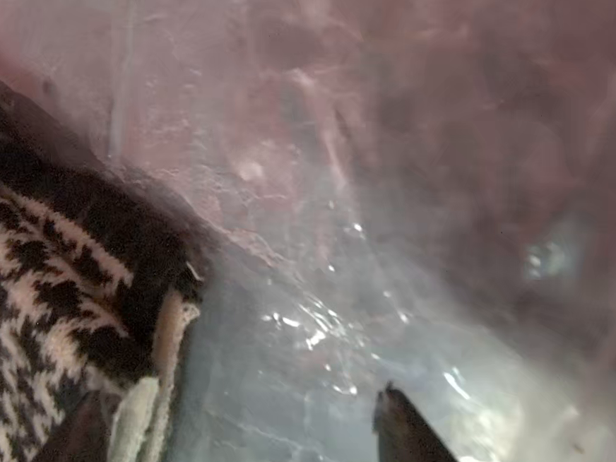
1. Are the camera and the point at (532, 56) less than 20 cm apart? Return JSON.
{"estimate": true}
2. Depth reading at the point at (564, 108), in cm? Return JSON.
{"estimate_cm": 10}
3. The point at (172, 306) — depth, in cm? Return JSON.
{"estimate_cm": 16}
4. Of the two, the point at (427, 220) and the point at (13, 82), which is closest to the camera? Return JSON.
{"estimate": "point at (427, 220)"}
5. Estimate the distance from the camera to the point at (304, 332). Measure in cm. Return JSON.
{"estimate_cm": 15}
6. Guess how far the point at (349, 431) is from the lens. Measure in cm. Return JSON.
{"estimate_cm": 15}
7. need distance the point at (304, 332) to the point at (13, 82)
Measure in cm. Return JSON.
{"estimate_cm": 19}
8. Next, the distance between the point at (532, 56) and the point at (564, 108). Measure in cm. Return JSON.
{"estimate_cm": 1}
